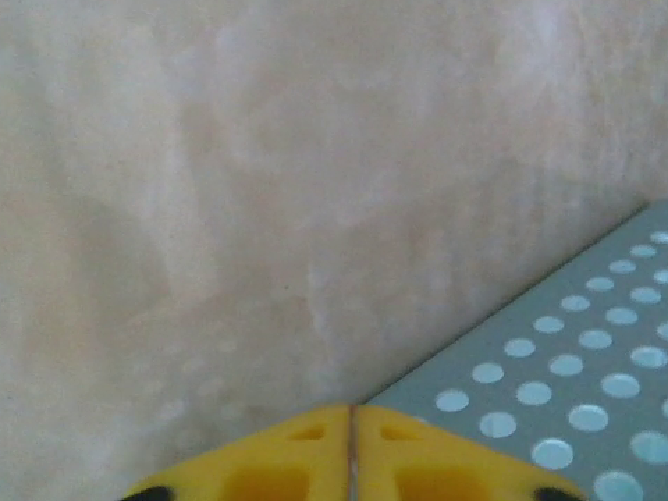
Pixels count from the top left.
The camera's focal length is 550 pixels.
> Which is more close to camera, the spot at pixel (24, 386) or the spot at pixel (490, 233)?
The spot at pixel (24, 386) and the spot at pixel (490, 233) differ in depth, and the closer of them is the spot at pixel (24, 386).
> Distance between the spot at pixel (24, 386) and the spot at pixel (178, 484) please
Going straight from the spot at pixel (24, 386) to the spot at pixel (178, 484) covers 5.9 cm.
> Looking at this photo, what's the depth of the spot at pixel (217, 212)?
Along the camera's viewing axis, the spot at pixel (217, 212) is 12.4 cm out.
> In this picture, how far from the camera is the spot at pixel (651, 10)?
The spot at pixel (651, 10) is at a depth of 21.1 cm.
